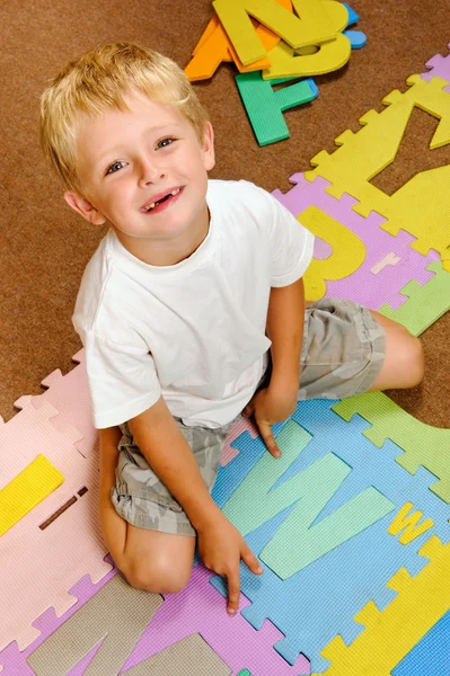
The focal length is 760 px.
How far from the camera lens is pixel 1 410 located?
4.12 feet

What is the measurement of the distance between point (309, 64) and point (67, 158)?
90 cm

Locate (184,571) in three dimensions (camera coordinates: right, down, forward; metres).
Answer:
(-0.06, 0.32, 1.04)

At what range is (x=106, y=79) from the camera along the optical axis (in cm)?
80

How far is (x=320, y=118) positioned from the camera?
5.05ft

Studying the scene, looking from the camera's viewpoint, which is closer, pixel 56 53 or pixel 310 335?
pixel 310 335

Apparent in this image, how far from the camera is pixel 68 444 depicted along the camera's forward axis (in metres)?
1.20

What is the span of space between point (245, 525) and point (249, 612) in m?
0.12

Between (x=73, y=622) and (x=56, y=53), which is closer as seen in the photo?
(x=73, y=622)

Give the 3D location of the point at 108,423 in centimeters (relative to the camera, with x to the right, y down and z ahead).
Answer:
(-14, 10, 89)

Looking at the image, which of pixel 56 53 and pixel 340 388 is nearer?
pixel 340 388

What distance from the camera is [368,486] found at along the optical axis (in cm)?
113

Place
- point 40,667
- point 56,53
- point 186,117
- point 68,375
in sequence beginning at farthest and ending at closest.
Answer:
1. point 56,53
2. point 68,375
3. point 40,667
4. point 186,117

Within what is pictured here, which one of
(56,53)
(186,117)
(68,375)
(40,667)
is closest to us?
(186,117)

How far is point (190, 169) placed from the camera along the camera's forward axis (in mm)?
812

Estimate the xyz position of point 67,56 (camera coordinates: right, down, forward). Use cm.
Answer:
(-34, -61, 165)

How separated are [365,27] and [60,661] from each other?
1391mm

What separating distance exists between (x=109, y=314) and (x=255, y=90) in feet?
2.88

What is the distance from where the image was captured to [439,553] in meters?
1.07

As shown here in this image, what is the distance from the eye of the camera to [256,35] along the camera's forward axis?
1581mm

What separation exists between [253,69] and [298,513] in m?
0.93

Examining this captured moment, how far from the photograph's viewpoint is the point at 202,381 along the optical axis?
3.27 ft

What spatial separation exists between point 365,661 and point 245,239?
584mm
